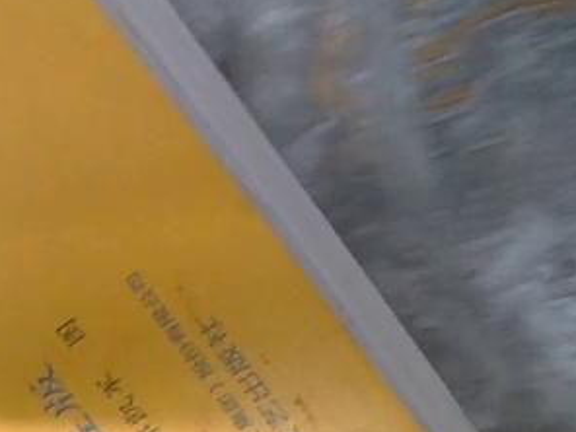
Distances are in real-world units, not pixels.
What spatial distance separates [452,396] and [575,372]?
0.049 ft

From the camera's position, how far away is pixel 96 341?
8.9 centimetres

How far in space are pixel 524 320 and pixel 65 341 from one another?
56mm

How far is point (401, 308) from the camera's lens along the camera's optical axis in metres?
0.10

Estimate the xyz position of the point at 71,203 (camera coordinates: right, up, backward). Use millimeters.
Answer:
(-25, 1, -84)

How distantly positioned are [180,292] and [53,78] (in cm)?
2.7

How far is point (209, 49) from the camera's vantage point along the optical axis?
0.10 meters

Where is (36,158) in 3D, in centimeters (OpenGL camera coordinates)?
(-2.8, 0.6, -8.3)

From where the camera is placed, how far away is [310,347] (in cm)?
8.4

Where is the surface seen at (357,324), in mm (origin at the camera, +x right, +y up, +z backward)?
(7, -12, -85)

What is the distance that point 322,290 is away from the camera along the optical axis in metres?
0.08

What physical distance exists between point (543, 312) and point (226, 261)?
0.04 metres

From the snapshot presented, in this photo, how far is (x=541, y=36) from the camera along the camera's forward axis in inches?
3.47

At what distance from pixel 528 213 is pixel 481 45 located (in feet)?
0.07

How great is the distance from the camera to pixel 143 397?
90mm

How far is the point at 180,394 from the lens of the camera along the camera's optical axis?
0.291 ft

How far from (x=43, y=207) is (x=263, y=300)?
2.7 centimetres

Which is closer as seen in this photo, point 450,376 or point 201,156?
point 201,156

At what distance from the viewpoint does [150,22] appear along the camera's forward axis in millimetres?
86
